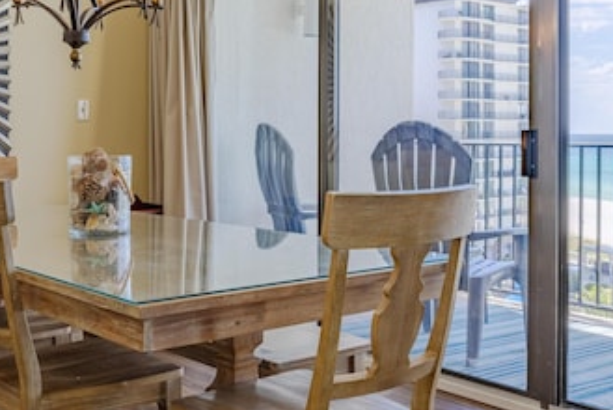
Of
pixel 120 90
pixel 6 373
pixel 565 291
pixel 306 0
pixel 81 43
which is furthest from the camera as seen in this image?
pixel 120 90

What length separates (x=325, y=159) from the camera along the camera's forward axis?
13.2 feet

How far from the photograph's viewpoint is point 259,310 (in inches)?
70.6

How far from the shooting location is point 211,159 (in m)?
4.58

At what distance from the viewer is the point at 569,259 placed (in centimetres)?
316

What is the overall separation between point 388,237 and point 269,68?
9.41ft

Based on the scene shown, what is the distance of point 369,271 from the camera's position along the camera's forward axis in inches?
76.6

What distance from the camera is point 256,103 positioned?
4.47 m

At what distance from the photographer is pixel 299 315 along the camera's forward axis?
1873 mm

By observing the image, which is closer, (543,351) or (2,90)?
(543,351)

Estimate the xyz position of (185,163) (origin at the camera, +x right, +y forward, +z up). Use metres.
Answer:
(-0.68, 4.56, 0.24)

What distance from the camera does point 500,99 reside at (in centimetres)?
330

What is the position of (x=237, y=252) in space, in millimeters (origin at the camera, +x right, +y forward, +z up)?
(-188, 2212, -127)

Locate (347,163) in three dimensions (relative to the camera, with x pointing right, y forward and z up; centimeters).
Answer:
(19, 394, 20)

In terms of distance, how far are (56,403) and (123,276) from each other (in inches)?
14.7

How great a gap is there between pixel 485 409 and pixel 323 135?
1.46 metres

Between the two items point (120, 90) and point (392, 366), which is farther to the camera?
point (120, 90)

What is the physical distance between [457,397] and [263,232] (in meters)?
1.32

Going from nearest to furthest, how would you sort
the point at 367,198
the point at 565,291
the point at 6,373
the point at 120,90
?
1. the point at 367,198
2. the point at 6,373
3. the point at 565,291
4. the point at 120,90

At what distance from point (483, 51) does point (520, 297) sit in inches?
38.9

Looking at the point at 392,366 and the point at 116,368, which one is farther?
the point at 116,368

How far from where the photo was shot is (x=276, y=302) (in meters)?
1.82

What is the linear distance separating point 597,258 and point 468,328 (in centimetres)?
61
